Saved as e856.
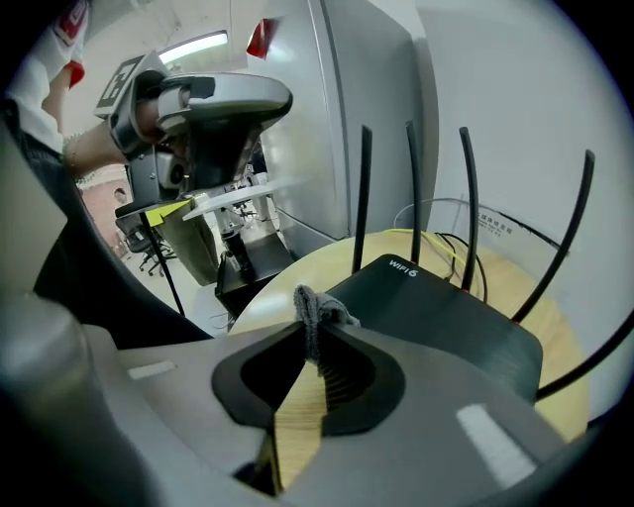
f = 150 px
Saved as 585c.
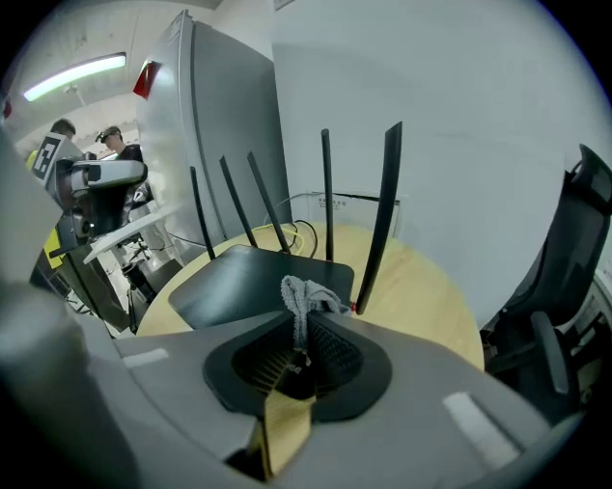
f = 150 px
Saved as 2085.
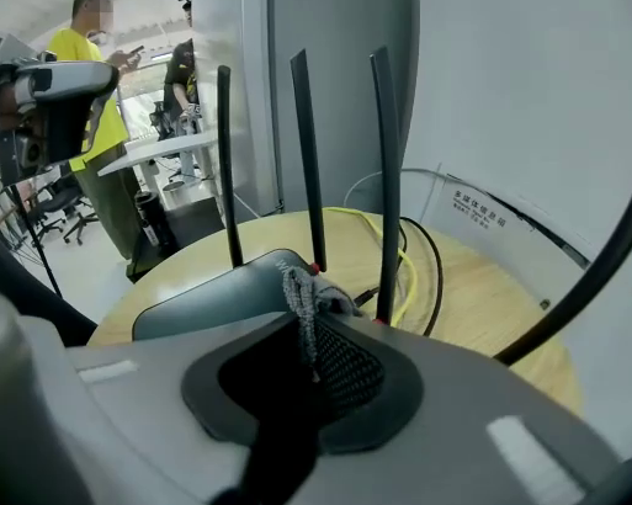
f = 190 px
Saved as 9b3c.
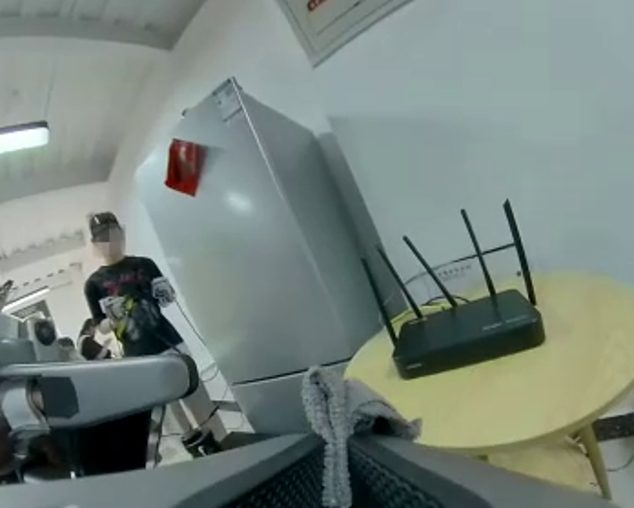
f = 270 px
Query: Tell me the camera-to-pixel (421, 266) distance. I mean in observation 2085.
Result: The depth is 236 millimetres.
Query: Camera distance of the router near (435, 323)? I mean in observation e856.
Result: The depth is 113 millimetres.
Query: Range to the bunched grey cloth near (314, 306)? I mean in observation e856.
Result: Around 102 millimetres.
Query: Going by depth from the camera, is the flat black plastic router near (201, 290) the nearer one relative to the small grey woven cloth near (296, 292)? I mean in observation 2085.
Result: No.
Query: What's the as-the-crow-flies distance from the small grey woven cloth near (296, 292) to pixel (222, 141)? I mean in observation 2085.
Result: The distance is about 122 millimetres.
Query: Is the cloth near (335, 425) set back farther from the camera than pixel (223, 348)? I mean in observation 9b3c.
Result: No.
